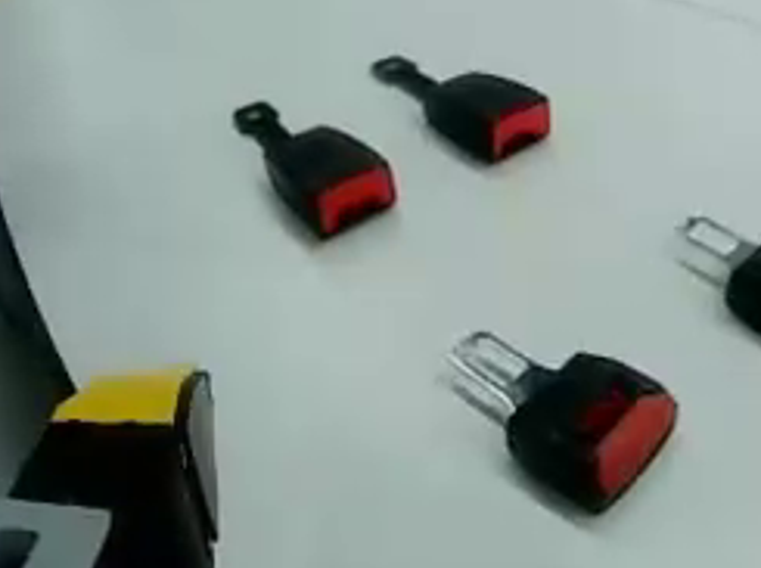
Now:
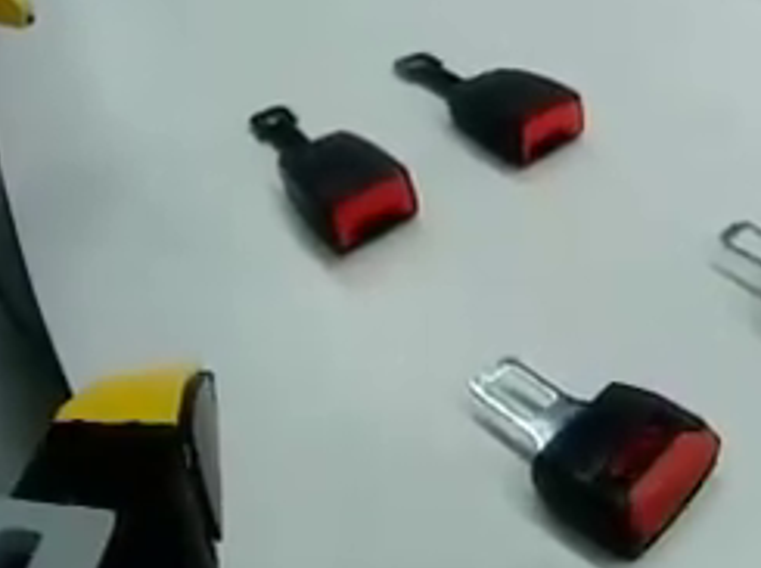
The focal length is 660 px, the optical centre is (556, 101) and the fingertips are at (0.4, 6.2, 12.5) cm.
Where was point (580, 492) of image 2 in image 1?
[550, 450]
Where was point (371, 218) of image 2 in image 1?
[352, 206]
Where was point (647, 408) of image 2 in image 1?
[610, 374]
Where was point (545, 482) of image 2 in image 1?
[517, 443]
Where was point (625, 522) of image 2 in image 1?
[593, 477]
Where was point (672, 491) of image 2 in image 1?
[635, 450]
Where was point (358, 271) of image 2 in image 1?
[340, 255]
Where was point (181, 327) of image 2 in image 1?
[166, 313]
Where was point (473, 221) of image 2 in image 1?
[448, 212]
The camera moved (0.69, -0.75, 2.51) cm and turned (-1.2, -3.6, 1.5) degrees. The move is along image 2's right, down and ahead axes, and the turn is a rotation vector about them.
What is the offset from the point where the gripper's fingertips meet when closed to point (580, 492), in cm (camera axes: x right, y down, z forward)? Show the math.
Match in image 1: (550, 450)
Lens distortion: too large to triangulate
Estimated depth ≈ 17.9 cm
Right of the camera ≈ 0.7 cm
Down from the camera ≈ 12.2 cm
From the fingertips = (right, down, depth) − fingertips = (0.7, 12.2, 17.9) − (0.4, 6.2, 12.5) = (0.3, 6.0, 5.4) cm
Between the fingers? no
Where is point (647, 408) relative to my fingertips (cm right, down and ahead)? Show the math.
Match in image 1: (610, 374)
Lens distortion: too large to triangulate
Estimated depth ≈ 20.0 cm
Right of the camera ≈ 3.0 cm
Down from the camera ≈ 10.2 cm
From the fingertips = (right, down, depth) − fingertips = (3.0, 10.2, 20.0) − (0.4, 6.2, 12.5) = (2.6, 4.0, 7.5) cm
Between the fingers? no
